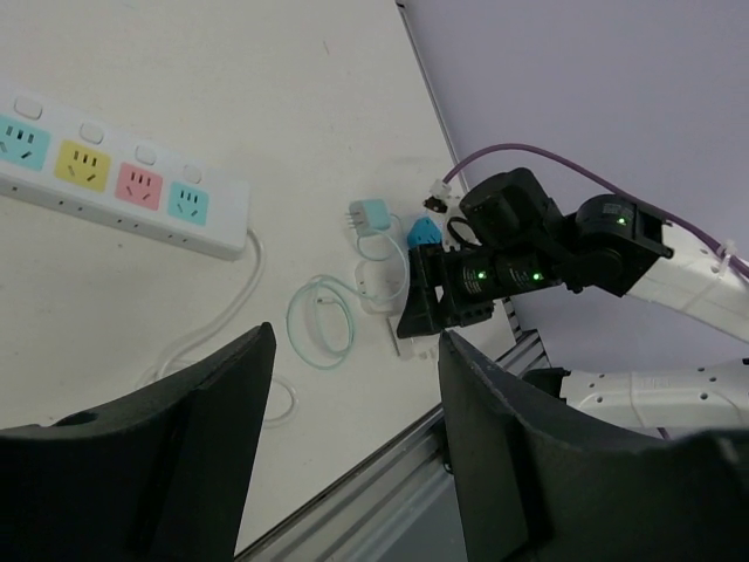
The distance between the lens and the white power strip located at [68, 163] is 342 mm.
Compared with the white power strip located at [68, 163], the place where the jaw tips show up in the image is lower.
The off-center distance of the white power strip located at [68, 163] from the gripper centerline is 227 mm left.
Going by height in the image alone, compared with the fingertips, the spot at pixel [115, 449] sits lower.
